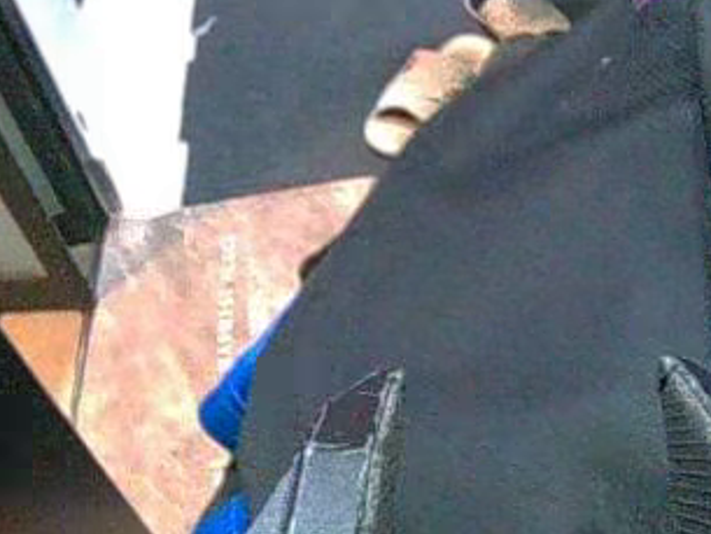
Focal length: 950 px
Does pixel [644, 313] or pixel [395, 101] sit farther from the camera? pixel [395, 101]
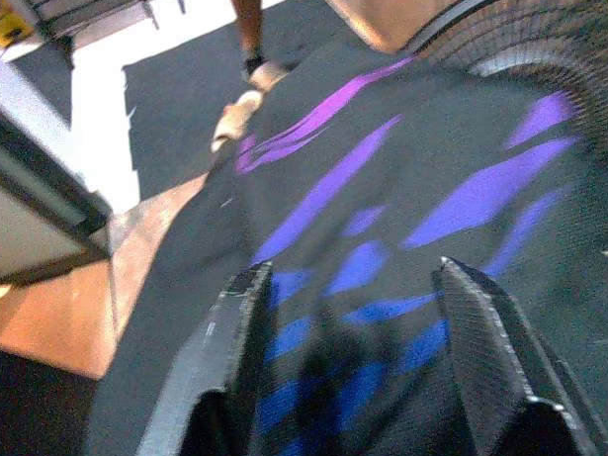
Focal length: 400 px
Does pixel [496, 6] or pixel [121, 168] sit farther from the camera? pixel [121, 168]
